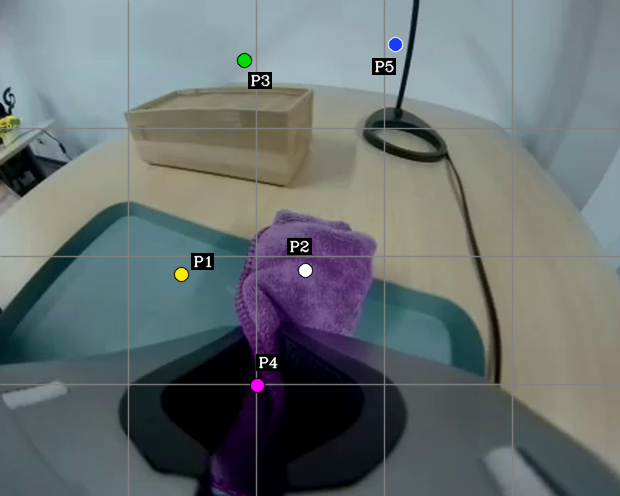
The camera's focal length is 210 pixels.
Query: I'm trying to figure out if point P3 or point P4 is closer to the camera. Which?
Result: point P4
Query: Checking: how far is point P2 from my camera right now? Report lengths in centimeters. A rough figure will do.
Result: 11
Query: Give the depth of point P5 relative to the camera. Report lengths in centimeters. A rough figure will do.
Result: 47
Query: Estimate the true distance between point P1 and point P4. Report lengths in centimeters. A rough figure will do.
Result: 10
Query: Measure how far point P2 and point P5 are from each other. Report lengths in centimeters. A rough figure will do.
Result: 75
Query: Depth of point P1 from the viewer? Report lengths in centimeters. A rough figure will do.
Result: 14
